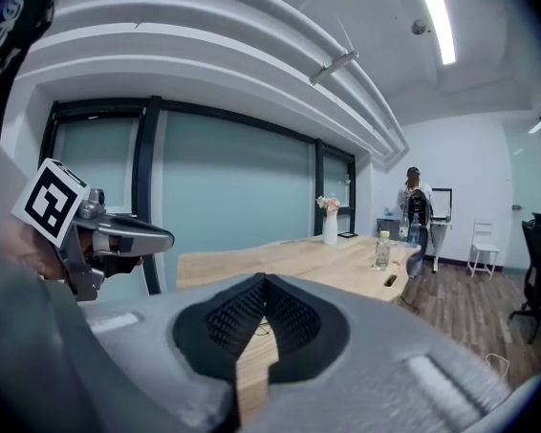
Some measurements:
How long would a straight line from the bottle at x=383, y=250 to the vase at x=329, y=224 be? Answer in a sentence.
A straight line from the bottle at x=383, y=250 to the vase at x=329, y=224 would be 0.442 m long.
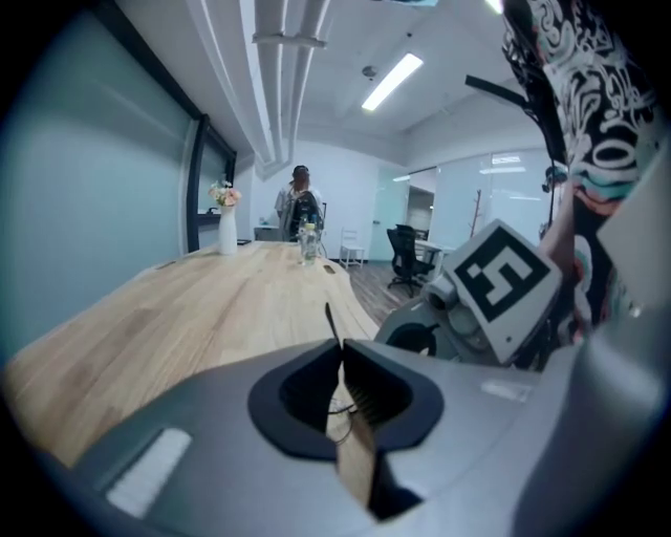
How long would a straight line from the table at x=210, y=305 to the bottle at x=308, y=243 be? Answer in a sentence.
A straight line from the table at x=210, y=305 to the bottle at x=308, y=243 would be 0.437 m long.
